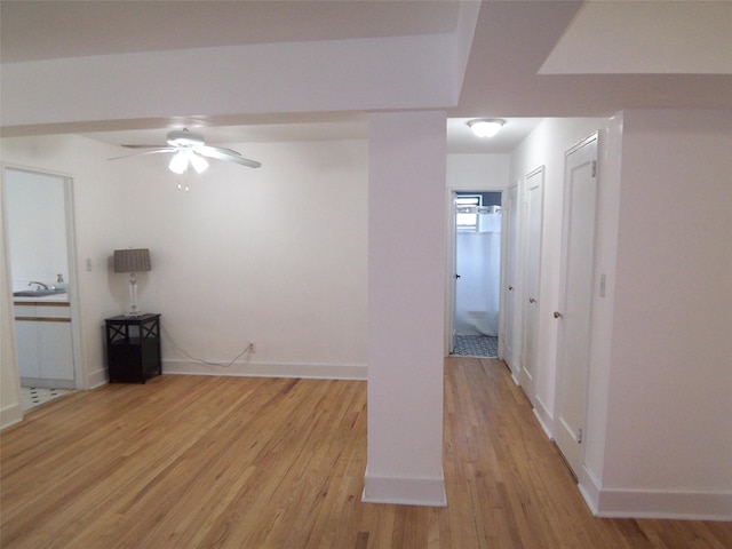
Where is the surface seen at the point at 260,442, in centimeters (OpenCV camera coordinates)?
(-79, 125, 289)

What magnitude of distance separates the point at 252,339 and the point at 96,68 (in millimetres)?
2827

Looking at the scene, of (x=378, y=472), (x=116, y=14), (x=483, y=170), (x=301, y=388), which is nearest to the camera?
(x=116, y=14)

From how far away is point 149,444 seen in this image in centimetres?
286

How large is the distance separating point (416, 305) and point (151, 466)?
2.10 metres

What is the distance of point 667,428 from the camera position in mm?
2066

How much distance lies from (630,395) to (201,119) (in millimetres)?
2796

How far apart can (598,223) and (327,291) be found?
8.66ft

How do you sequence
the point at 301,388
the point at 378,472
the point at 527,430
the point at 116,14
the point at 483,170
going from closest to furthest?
the point at 116,14 → the point at 378,472 → the point at 527,430 → the point at 301,388 → the point at 483,170

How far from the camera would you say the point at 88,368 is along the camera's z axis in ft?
12.8

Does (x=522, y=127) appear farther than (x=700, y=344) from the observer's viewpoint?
Yes

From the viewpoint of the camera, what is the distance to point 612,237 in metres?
2.05

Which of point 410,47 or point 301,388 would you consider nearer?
point 410,47

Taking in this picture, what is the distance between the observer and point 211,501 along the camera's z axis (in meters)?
2.23

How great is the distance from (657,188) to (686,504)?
1.70 metres

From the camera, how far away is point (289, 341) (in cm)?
422

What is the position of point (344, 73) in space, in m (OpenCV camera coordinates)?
(-0.11, -1.03, 1.98)

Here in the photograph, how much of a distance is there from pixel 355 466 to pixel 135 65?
2.74 m

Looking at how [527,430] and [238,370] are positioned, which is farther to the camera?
[238,370]

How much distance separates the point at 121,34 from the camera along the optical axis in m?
1.91

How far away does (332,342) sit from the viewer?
417 cm

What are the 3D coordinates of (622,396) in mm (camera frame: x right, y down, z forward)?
(1382, 656, 2078)

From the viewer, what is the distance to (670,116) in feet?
6.38
